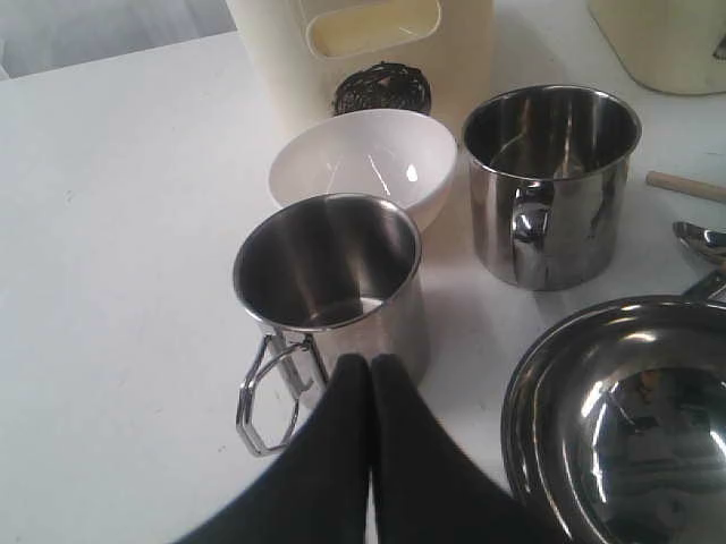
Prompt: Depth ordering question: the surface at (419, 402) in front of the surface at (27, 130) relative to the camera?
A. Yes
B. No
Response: A

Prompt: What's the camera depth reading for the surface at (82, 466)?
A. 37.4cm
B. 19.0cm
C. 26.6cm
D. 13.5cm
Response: C

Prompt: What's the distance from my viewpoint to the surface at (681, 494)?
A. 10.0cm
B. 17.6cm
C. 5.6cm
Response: B

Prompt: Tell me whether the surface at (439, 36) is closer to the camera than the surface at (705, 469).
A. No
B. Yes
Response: A

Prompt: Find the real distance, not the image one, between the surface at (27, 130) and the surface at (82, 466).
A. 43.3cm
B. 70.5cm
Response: A

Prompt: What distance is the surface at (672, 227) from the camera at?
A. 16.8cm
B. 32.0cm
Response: B

